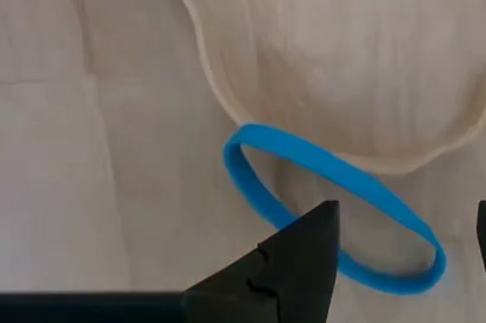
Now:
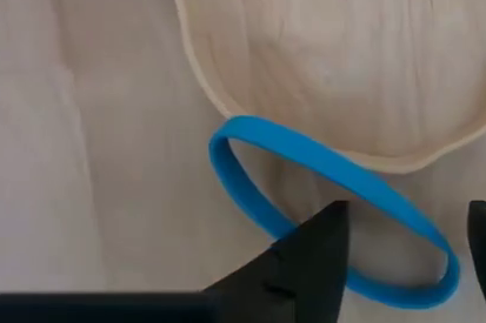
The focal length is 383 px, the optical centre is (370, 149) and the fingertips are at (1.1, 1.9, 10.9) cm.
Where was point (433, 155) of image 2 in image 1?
[425, 157]
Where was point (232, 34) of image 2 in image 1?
[242, 47]
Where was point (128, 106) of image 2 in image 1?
[148, 110]
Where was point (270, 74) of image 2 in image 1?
[276, 83]
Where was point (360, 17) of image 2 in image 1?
[357, 31]
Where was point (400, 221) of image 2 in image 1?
[393, 217]
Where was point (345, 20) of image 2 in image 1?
[343, 34]
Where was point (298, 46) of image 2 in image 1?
[301, 57]
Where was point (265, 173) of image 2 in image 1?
[272, 173]
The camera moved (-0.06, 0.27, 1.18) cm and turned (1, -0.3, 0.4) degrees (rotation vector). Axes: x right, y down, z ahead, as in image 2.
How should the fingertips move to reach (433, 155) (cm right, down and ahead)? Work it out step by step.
In image 1: (425, 157)
Lens distortion: small
Corrected for the turn = (425, 157) rotated by (-1, 0.3, -0.4) degrees = (427, 163)
Parallax in y = 163 − 155 = 8 px, too small to triangulate
Depth ≈ 10.6 cm
Right of the camera = (x − centre x) × depth / focal length = (433 − 370) × 10.6 / 383 = 1.7 cm
Down from the camera = (y − centre y) × depth / focal length = (155 − 149) × 10.6 / 383 = 0.2 cm
Offset = (right, down, depth) − fingertips = (1.7, 0.2, 10.6) − (1.1, 1.9, 10.9) = (0.6, -1.7, -0.3) cm
Would closing now pinch that exact spot? maybe
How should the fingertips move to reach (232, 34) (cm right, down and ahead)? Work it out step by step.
In image 1: (242, 47)
Lens distortion: small
Corrected for the turn = (242, 47) rotated by (-1, 0.3, -0.4) degrees = (244, 55)
Parallax in y = 55 − 34 = 21 px
Pixels from centre = 55 − 149 = -94 px
Depth = (focal length × move down − pixels from centre × move ahead) / parallax = (383 × 0.27 − (-94) × 1.18) / 21 = (103.41 − (-110.92)) / 21 = 214.33 / 21 = 10.2 cm
Right of the camera = (x − centre x) × depth / focal length = (232 − 370) × 10.2 / 383 = -3.7 cm
Down from the camera = (y − centre y) × depth / focal length = (34 − 149) × 10.2 / 383 = -3.1 cm
Offset = (right, down, depth) − fingertips = (-3.7, -3.1, 10.2) − (1.1, 1.9, 10.9) = (-4.8, -5.0, -0.7) cm
Would closing now pinch that exact spot? no
